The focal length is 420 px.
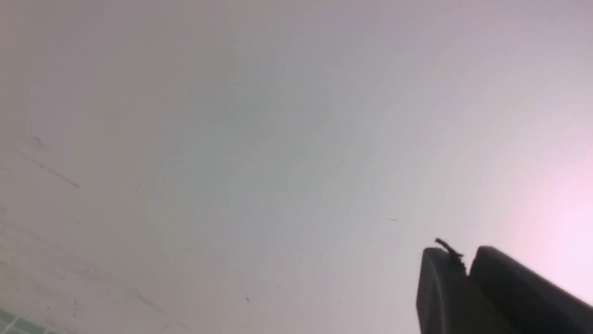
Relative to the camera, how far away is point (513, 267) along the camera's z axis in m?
0.106

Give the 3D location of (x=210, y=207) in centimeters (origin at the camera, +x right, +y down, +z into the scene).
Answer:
(-14.0, 5.6, 66.0)

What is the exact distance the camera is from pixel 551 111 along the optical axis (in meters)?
0.634

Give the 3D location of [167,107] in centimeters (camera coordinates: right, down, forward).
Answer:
(-18.9, -9.4, 60.5)

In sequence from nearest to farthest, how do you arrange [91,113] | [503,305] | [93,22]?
[503,305]
[93,22]
[91,113]

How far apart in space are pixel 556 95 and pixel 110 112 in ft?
2.141

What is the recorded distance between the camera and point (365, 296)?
2.395ft

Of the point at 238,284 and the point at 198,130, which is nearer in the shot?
the point at 198,130

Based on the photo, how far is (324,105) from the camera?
615mm

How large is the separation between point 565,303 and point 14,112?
69.0 centimetres

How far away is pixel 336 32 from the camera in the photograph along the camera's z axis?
57.9 centimetres

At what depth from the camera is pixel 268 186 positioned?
2.147ft

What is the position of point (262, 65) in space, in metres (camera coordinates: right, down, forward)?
(-0.051, -0.151, 0.591)

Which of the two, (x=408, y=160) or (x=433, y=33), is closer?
(x=433, y=33)

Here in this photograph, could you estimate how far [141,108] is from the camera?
603 mm

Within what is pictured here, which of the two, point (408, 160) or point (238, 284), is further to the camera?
point (238, 284)

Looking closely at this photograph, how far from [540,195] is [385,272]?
28.0 centimetres

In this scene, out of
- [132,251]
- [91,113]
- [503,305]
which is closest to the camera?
[503,305]

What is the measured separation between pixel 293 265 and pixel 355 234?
11.5 centimetres

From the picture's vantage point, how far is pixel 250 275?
702mm

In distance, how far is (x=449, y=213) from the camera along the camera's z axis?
684mm

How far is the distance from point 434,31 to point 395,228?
12.13 inches

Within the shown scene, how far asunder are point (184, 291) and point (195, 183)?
19.4 cm
